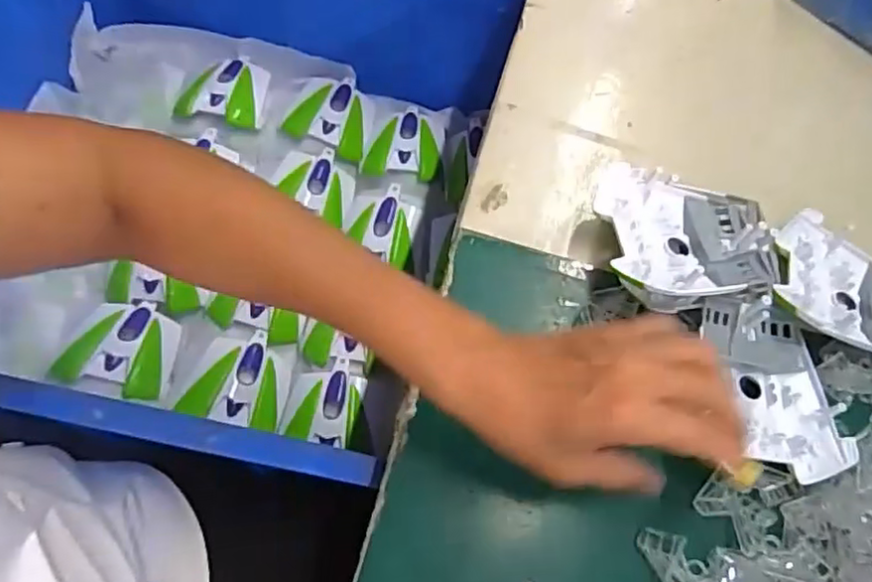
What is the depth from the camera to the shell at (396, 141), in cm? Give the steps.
Edges: (365, 151), (441, 151)
Physical size across the line of sight ≈ 8.6 cm
Size in the image = 441 - 365 = 76 px
Focal length ≈ 650 px
Depth = focal length · physical size / size in the image = 650 · 8.6 / 76 = 73.6 cm
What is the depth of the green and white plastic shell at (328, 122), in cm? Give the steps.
Edges: (344, 78), (344, 161)
Physical size across the line of sight ≈ 9.6 cm
Size in the image = 161 - 78 = 83 px
Depth = focal length · physical size / size in the image = 650 · 9.6 / 83 = 75.2 cm
